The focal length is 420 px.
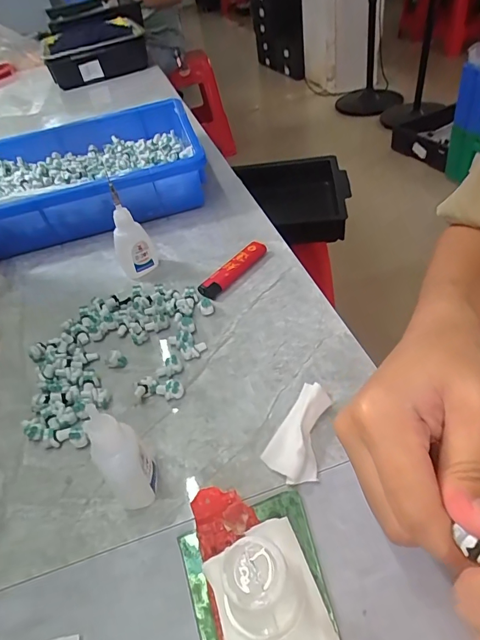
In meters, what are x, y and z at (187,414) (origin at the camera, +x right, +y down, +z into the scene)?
(-0.036, 0.064, 0.281)

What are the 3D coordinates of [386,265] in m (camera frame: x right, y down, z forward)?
(0.721, -0.269, 2.047)

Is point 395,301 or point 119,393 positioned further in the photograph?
point 395,301

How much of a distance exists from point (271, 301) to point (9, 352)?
0.23 m

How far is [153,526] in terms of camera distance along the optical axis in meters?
0.23

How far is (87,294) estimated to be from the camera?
0.40m

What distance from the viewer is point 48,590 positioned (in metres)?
0.22

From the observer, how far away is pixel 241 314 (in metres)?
0.34

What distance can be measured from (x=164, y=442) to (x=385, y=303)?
1.95m

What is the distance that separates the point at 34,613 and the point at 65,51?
1.04 metres

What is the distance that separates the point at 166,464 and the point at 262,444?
6.1 centimetres

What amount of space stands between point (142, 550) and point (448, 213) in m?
0.33

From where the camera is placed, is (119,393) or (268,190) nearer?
(119,393)

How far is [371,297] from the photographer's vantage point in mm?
2030

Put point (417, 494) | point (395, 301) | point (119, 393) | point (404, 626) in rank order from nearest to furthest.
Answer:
point (417, 494) → point (404, 626) → point (119, 393) → point (395, 301)

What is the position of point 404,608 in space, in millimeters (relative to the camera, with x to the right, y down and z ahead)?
(74, 130, 187)

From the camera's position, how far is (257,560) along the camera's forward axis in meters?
0.17

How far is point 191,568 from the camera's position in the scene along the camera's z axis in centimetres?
21.0

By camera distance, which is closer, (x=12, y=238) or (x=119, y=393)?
(x=119, y=393)

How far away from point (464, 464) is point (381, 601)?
8.3 cm

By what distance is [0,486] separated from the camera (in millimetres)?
262

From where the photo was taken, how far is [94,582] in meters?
0.21

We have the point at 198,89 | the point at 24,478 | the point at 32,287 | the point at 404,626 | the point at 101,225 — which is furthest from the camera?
the point at 198,89
